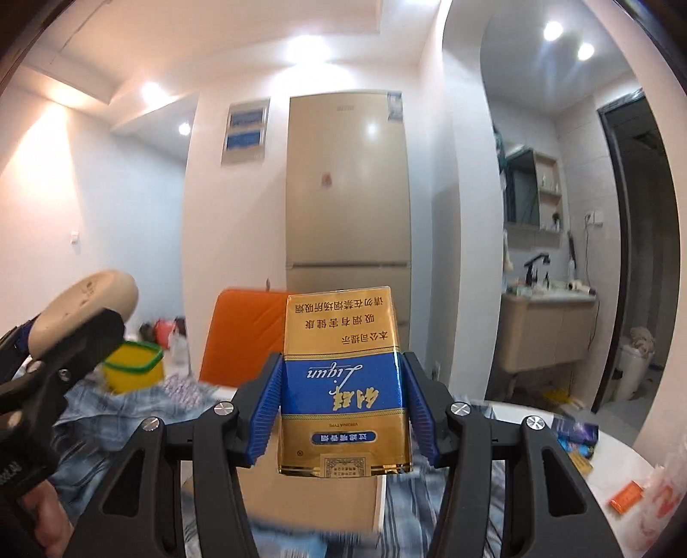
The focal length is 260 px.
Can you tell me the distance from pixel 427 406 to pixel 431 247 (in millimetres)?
1585

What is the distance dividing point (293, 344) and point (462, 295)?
116.8 centimetres

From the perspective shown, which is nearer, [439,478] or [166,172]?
[439,478]

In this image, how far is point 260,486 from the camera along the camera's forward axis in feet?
0.793

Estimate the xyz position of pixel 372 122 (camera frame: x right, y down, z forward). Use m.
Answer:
(0.125, -0.728, 0.983)

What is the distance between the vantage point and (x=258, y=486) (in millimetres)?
240

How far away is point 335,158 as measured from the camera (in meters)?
1.010

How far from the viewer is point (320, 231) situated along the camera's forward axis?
1.051 m

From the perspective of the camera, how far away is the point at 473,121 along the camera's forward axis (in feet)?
3.336

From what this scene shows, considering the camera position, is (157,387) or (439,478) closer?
(439,478)

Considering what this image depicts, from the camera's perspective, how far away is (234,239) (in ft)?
5.180

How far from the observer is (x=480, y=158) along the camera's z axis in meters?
1.045

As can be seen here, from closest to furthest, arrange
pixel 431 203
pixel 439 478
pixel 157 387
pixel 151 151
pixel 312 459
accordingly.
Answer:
1. pixel 312 459
2. pixel 439 478
3. pixel 157 387
4. pixel 431 203
5. pixel 151 151

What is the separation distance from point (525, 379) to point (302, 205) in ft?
6.349

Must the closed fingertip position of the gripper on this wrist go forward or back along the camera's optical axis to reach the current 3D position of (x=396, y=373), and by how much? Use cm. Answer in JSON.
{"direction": "back", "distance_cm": 2.8}

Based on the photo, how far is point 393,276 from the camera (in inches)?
41.92

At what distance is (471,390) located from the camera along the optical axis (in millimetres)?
1196

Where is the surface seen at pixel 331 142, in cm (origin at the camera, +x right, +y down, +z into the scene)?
(-5.2, -62.9, 100.1)

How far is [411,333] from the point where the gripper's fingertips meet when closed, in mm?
1569

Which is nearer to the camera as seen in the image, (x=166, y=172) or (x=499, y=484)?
(x=499, y=484)

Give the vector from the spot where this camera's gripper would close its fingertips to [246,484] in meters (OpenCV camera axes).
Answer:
(-0.117, 0.197, 0.108)

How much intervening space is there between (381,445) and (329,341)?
0.049 metres

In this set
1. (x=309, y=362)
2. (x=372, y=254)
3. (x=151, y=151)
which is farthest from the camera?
(x=151, y=151)

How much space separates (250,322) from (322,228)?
52.1 cm

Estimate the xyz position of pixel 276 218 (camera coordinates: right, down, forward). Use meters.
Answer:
(-0.414, -0.441, 1.552)

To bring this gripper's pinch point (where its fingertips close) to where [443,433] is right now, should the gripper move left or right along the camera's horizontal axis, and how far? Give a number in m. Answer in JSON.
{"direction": "right", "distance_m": 0.029}

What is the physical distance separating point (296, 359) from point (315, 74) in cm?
203.0
